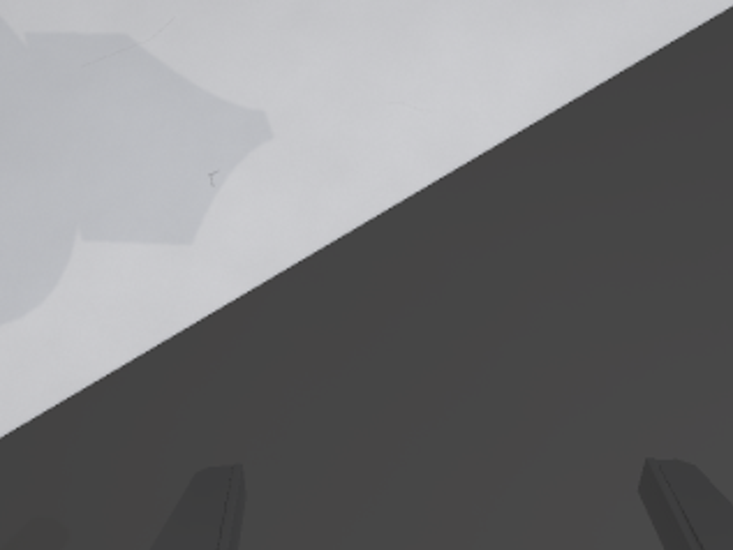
> Is pixel [70, 153] less than 0.4m out from the lens? Answer yes or no.
yes
> From the camera, how far is pixel [445, 68]? Answer in a sentence.
It's about 0.208m away.
> Distance from pixel [28, 181] to pixel [237, 24]? Tell me briefly.
Approximately 0.073m.
> Estimate the true distance between pixel [539, 192] and pixel [350, 430]. Answer in a sentence.
It comes to 0.077m.
> Please report the distance between the lens and pixel [237, 24]. Tell me briefly.
Around 0.218m.
> I'd like the distance from the camera to pixel [539, 192]. Tell me briefly.
Maybe 0.194m.
> How far does pixel [28, 181] lie from the point of view of this shot? Tell me briefly.
Depth: 0.207m.
> Distance of pixel [618, 276] from the lens? Tell me briefly.
Looks like 0.185m.
